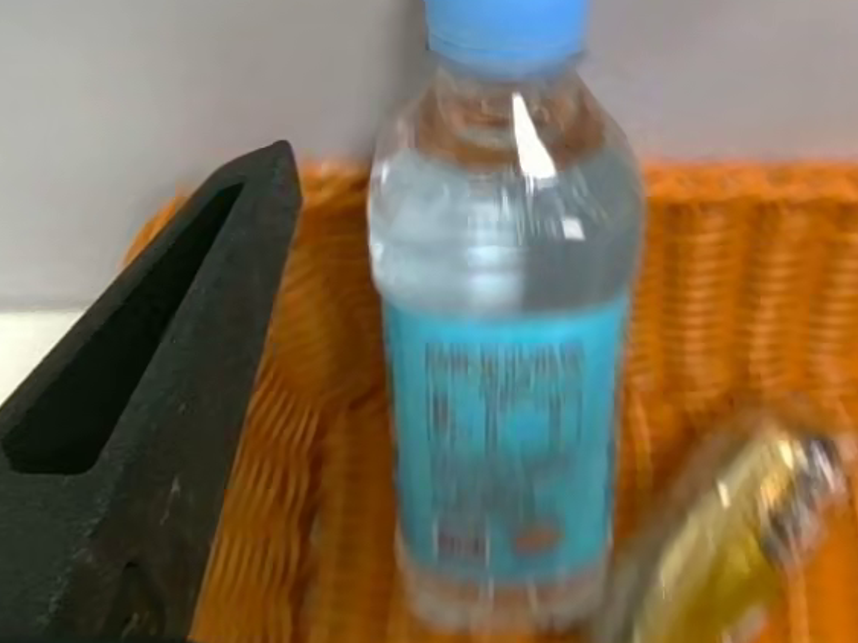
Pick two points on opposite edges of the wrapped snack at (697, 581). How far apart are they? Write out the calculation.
Physical size ≈ 4.3 cm
Endpoints: (628, 542), (763, 618)
Apparent size = √((763 − 628)² + (618 − 542)²) = 155 px
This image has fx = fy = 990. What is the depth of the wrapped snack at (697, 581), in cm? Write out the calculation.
Distance = focal length × physical size ÷ apparent size = 990 × 4.3 ÷ 155 = 27.5 cm
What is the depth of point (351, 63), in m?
0.261
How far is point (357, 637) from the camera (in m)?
0.283
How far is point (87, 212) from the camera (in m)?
0.303
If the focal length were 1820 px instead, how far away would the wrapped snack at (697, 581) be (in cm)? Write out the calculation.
Distance = focal length × physical size ÷ apparent size = 1820 × 4.3 ÷ 155 = 50.5 cm
